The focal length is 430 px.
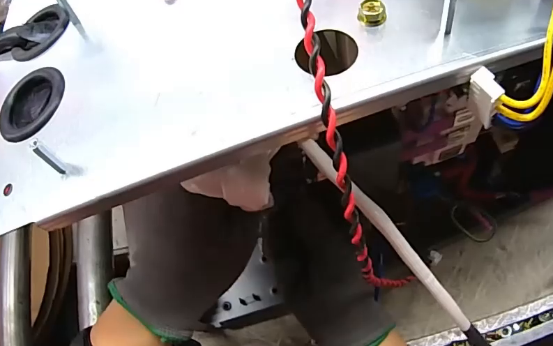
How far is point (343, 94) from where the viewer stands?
0.15m

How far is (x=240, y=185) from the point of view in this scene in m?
0.18

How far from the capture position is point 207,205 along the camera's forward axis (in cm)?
23.5

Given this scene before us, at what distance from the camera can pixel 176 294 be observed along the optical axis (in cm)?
24.2

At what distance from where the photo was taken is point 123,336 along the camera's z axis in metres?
0.24

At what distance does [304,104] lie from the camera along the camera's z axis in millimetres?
151
